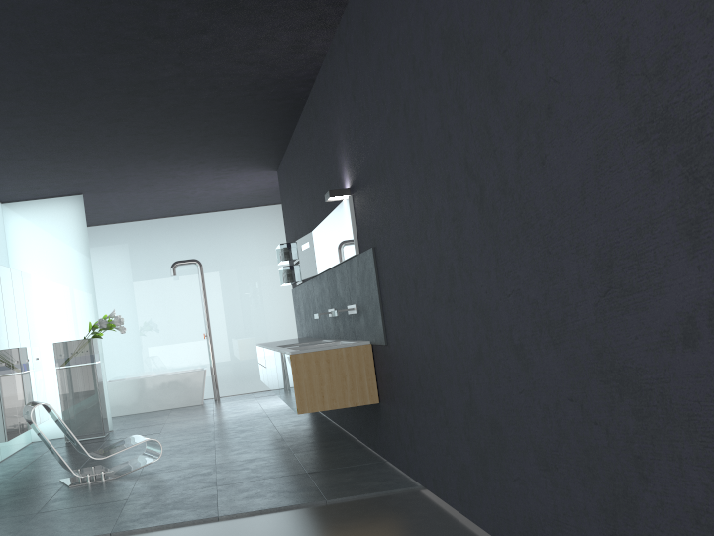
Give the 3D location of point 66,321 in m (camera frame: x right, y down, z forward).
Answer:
(-4.56, 0.84, 13.54)

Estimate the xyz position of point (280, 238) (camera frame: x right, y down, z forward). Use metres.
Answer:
(-1.57, -0.61, 18.06)

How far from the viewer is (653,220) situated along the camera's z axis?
2.82 metres

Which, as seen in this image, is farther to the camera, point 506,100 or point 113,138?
point 113,138

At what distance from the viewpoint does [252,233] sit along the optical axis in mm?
17966

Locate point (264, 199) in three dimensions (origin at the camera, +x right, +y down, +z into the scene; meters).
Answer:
(-1.81, -1.34, 17.23)

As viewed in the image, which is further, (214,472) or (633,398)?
(214,472)

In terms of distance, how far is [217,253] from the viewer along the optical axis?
1782 cm

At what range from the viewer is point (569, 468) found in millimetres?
3702

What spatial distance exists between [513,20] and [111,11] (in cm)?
376

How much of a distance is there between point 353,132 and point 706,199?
5171 mm

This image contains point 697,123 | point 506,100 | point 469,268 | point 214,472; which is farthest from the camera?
point 214,472

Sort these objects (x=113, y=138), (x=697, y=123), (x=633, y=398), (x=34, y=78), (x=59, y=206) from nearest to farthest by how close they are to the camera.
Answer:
(x=697, y=123) < (x=633, y=398) < (x=34, y=78) < (x=113, y=138) < (x=59, y=206)

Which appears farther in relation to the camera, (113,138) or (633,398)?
(113,138)

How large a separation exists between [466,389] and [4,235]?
1043cm

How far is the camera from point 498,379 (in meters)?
4.49

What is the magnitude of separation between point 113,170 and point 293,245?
9.04 ft

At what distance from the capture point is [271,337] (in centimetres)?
1787

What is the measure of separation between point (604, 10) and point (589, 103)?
0.32m

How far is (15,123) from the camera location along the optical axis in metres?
9.08

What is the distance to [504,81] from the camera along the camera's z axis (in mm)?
3932

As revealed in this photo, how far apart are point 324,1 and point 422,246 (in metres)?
2.42

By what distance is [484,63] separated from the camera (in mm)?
4156
